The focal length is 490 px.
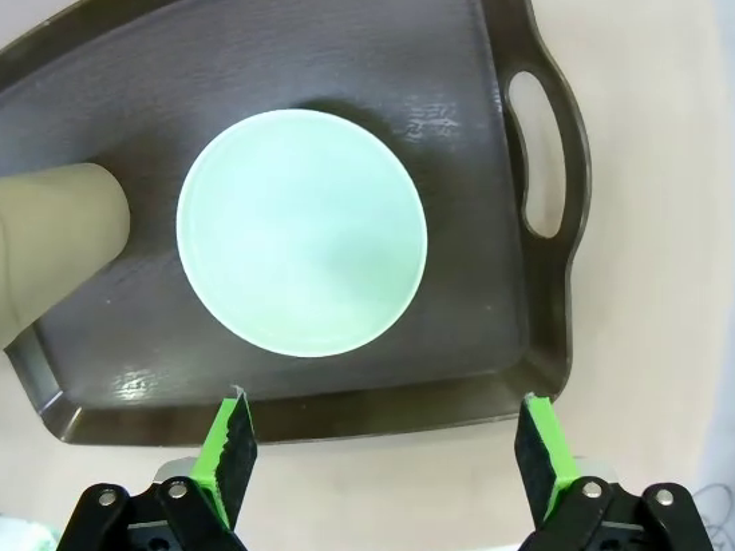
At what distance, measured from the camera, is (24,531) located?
61.7 centimetres

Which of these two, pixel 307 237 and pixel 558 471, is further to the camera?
pixel 307 237

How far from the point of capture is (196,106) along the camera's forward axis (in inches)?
9.62

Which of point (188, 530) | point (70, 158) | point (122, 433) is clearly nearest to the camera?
point (188, 530)

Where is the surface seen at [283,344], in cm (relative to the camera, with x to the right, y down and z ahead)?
(-4.1, 3.3, 23.2)

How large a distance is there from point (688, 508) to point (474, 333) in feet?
0.660

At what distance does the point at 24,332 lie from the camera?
1.018 ft

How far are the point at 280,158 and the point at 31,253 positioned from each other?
0.126 metres

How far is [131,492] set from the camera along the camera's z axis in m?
0.371

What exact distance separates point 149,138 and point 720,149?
1.098 ft

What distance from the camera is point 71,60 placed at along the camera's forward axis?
0.239 metres

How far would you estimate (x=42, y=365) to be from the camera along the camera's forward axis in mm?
322

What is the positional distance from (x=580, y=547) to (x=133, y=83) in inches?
11.45

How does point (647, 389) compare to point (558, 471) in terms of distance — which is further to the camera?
point (647, 389)

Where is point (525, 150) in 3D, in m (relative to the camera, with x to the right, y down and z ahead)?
(0.080, -0.064, 0.233)

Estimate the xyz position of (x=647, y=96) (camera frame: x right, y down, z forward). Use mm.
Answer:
(152, -97, 222)

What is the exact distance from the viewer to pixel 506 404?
10.74 inches

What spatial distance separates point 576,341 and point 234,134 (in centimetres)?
22.6

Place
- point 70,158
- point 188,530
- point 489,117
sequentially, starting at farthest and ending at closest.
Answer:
point 70,158
point 489,117
point 188,530

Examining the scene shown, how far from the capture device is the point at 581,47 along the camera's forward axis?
21.8 cm

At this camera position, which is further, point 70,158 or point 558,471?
point 70,158

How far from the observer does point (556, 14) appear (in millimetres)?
213

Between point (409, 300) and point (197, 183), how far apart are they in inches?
4.25
